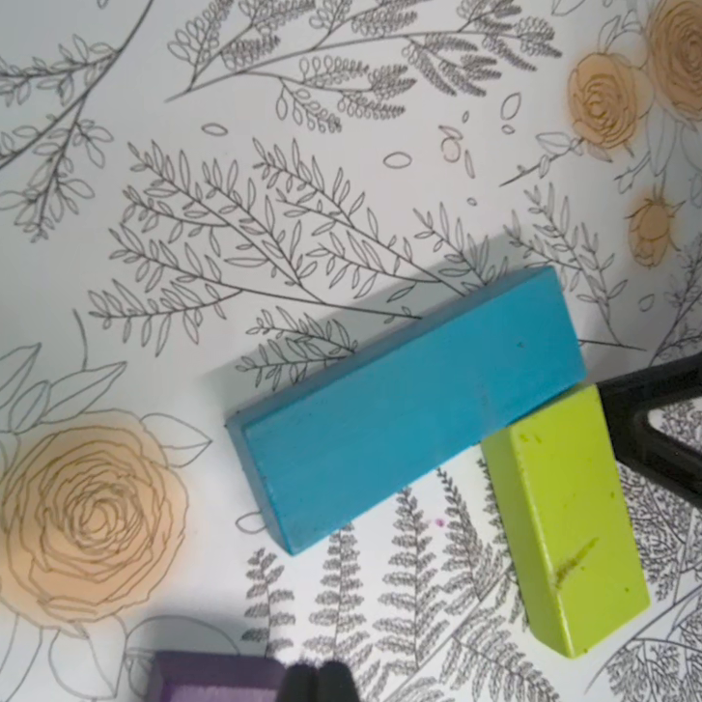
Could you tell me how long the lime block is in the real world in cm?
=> It comes to about 6.0 cm.
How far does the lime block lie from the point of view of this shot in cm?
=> 16.5 cm, roughly.
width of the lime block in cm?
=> Around 3.3 cm across.
